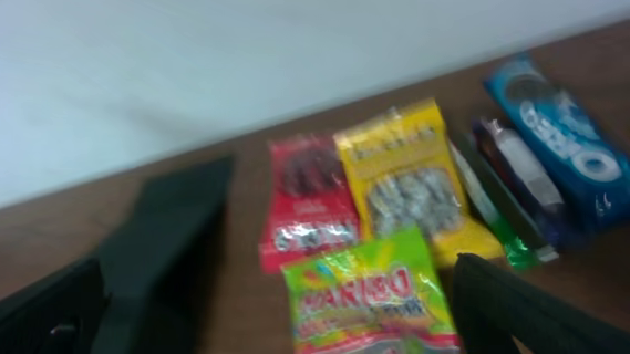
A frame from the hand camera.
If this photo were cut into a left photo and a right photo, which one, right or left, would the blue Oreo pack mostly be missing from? left
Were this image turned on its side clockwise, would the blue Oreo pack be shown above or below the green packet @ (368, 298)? below
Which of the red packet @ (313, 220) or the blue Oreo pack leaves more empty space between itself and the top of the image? the red packet
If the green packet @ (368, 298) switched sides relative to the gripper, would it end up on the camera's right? no
